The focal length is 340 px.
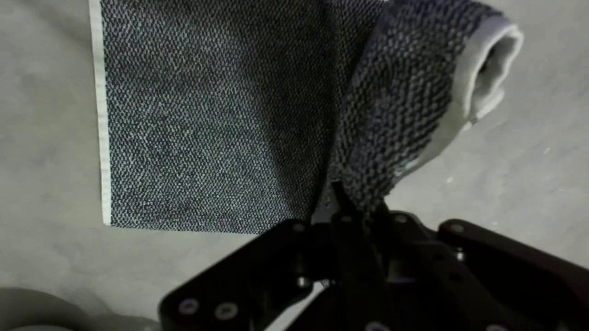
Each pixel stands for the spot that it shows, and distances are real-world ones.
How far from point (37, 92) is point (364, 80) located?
0.880 feet

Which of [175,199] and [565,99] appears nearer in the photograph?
[175,199]

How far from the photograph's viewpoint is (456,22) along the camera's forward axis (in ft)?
0.410

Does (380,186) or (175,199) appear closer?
(380,186)

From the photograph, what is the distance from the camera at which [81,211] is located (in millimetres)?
325

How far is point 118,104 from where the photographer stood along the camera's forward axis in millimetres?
280

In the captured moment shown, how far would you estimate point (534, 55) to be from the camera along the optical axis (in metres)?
0.340

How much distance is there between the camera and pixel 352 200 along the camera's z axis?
0.146m

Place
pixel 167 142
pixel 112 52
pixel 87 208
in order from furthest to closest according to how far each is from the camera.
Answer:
pixel 87 208
pixel 167 142
pixel 112 52

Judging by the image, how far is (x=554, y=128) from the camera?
385mm

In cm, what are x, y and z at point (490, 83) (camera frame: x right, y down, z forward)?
(7.5, -3.3, 13.1)

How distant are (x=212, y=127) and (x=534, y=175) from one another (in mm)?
384

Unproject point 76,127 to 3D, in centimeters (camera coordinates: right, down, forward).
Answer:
(-18.6, -3.4, 28.8)

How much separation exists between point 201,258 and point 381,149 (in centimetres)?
29.5

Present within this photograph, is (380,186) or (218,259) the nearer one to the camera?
(380,186)

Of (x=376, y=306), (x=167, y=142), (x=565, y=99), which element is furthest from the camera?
(x=565, y=99)

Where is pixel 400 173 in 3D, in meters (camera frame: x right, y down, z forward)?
(0.046, 0.003, 0.149)

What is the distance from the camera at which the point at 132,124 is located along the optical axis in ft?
0.953

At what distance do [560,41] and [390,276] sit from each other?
353 millimetres

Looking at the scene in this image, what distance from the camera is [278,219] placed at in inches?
13.91

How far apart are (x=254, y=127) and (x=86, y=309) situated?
0.293m

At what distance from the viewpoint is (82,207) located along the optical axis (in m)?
0.324

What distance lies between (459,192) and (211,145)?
293 mm
